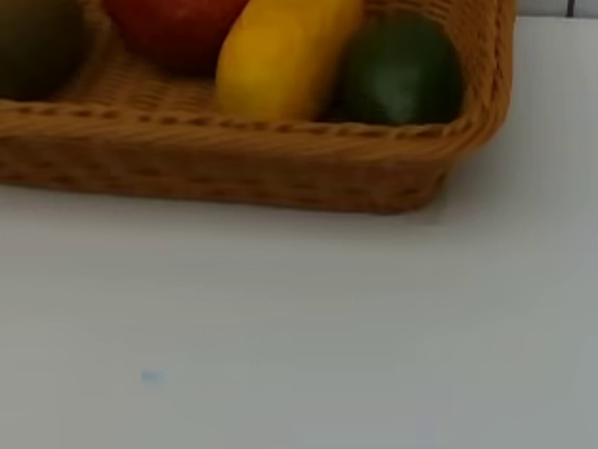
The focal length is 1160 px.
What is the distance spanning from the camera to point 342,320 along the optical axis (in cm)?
51.2

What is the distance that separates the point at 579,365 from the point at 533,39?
0.808 feet

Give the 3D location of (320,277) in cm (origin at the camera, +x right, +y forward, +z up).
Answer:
(0.9, 53.2, -2.4)

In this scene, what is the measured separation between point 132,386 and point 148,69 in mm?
216

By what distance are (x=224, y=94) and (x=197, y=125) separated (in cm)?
2.9

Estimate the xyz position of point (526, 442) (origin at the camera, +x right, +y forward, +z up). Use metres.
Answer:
(0.091, 0.458, -0.088)

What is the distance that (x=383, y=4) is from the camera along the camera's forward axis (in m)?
0.66

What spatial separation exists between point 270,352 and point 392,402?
5.9 centimetres

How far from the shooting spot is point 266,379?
0.49 metres

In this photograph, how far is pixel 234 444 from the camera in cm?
46.5

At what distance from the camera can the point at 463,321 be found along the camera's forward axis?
50.8 centimetres

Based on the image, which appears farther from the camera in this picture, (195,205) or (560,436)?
(195,205)

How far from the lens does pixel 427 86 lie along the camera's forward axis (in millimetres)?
537

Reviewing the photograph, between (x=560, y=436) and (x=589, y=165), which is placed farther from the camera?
(x=589, y=165)

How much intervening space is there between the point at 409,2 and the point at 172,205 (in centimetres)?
18.9

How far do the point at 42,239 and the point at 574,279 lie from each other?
0.808ft

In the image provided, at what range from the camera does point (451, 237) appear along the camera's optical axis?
1.799 feet

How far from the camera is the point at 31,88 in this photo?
602 mm

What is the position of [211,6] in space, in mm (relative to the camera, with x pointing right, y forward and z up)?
(-43, 599, 108)

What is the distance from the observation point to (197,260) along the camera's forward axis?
54.3cm
